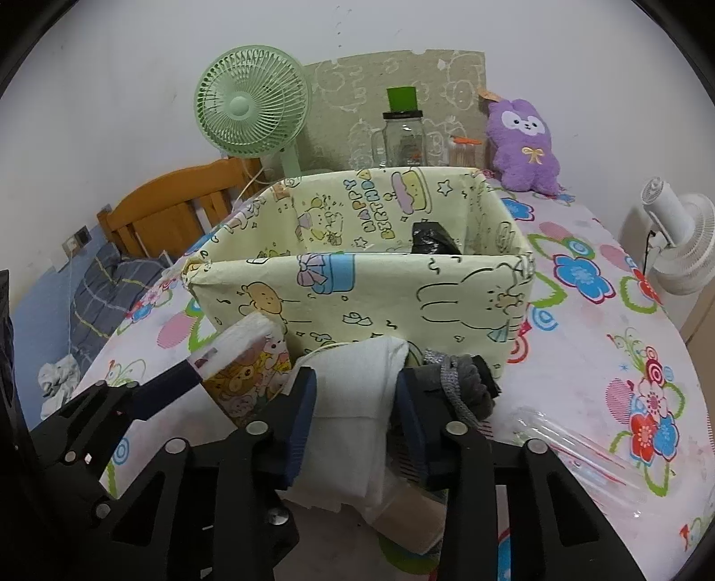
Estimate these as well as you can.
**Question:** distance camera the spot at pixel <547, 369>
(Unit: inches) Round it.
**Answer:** 6 in.

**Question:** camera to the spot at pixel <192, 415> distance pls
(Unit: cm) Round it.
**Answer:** 18 cm.

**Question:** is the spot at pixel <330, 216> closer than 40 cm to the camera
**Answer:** Yep.

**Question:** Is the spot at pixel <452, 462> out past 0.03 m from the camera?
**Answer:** Yep.

